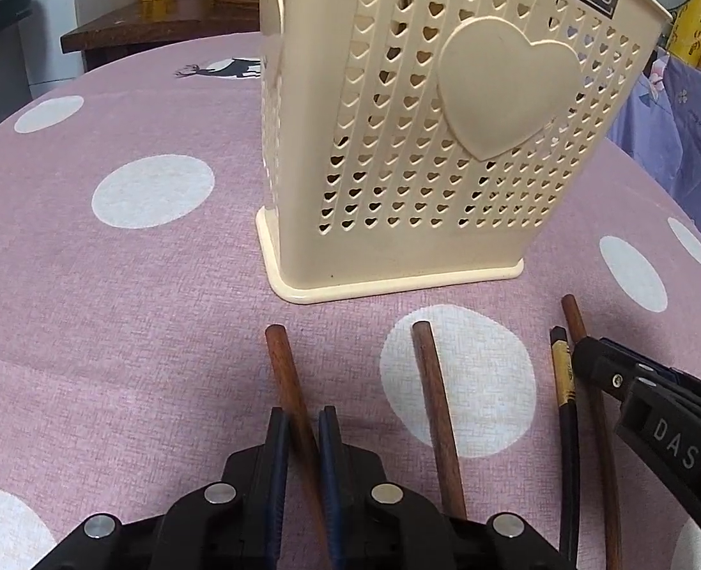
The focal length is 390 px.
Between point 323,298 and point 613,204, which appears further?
point 613,204

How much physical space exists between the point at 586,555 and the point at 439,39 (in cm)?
18.2

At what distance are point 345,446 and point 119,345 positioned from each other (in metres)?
0.096

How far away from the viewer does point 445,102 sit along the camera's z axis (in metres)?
0.101

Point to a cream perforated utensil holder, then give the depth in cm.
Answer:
[436, 126], 10.9 cm

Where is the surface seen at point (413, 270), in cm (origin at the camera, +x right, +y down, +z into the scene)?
(2.7, -0.6, 16.7)

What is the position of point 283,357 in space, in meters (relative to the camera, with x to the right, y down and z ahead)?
(-0.024, 0.026, 0.136)

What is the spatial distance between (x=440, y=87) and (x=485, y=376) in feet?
0.361

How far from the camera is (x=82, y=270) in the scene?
14.9 centimetres

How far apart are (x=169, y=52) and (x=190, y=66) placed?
0.070m

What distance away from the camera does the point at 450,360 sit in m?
0.153

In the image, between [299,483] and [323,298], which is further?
[323,298]

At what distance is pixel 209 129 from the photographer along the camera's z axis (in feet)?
0.779

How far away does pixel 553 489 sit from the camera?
12.3 centimetres

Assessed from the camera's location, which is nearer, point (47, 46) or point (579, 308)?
point (579, 308)

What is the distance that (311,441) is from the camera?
121mm

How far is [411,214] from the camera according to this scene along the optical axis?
0.139 meters

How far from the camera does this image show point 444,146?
118mm
